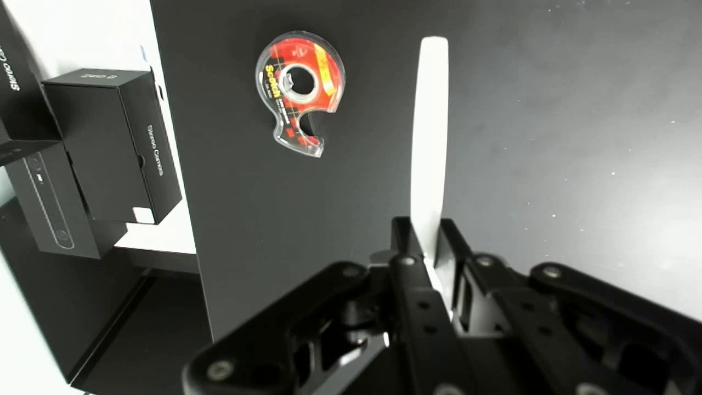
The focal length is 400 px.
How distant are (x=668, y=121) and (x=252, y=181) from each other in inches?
13.22

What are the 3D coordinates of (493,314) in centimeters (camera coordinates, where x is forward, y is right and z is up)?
(10.3, 3.6, -2.9)

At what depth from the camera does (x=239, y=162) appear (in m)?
0.358

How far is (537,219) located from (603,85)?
0.121 metres

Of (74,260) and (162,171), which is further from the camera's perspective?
(74,260)

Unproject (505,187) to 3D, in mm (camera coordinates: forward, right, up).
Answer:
(343, 130, 11)

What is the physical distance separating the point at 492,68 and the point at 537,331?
0.805 feet

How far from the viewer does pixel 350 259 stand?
0.406 meters

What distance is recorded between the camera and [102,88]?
477mm

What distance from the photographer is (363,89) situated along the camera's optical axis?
0.311m

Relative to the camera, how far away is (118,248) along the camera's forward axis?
905 millimetres

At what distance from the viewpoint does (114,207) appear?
22.47 inches

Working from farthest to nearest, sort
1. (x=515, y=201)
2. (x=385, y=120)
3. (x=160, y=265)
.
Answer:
1. (x=160, y=265)
2. (x=515, y=201)
3. (x=385, y=120)

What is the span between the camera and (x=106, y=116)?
0.494 meters

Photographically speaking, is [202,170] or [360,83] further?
[202,170]

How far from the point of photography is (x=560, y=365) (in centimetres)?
7.6

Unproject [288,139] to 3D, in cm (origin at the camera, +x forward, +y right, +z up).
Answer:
(32.4, -5.2, 4.8)

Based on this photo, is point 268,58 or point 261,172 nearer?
point 268,58

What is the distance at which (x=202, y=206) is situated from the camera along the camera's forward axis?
38.9 cm

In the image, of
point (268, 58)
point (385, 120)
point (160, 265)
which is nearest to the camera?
point (268, 58)

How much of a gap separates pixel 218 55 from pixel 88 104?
0.283 metres

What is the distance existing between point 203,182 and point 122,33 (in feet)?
0.940

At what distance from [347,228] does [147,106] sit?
33.7 cm
